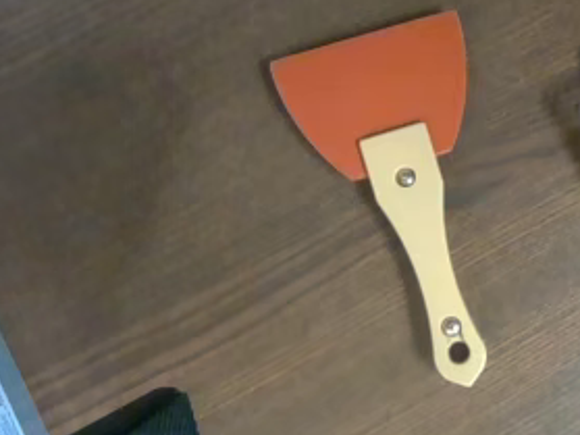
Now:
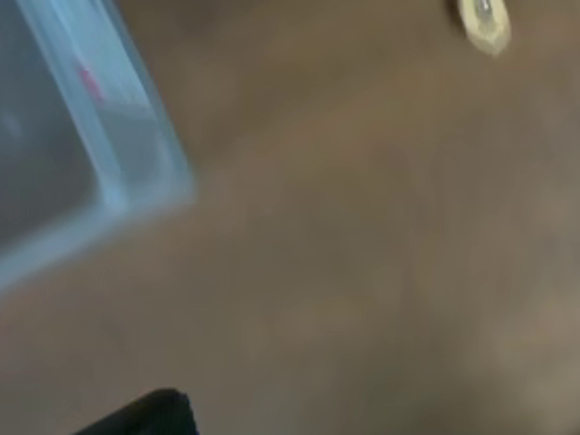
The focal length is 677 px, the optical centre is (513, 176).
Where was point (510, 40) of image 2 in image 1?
[487, 370]
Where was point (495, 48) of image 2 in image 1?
[470, 379]
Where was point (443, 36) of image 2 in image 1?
[411, 372]
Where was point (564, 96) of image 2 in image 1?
out of view
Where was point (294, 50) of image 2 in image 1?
[237, 406]
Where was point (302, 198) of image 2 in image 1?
out of view
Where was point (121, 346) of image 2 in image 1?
out of view
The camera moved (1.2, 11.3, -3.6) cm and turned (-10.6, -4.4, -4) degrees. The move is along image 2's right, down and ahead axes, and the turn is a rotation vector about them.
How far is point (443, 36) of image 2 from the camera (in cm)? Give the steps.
Same point in image 1: (411, 372)
Lens distortion: small
Without the rotation = (411, 372) rotated by (10.6, 4.4, 4) degrees = (458, 235)
Parallax in y = 235 - 36 = 199 px
Pixels from centre = 235 - 176 = 59 px
Depth = (focal length * move down - pixels from centre * move ahead) / parallax = (677 * 11.3 - 59 * (-3.6)) / 199 = (7650.1 - (-212.4)) / 199 = 7862.5 / 199 = 39.5 cm
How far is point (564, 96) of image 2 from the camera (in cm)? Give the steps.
Same point in image 1: out of view, so can't triangulate
Estimated depth ~ 38.6 cm
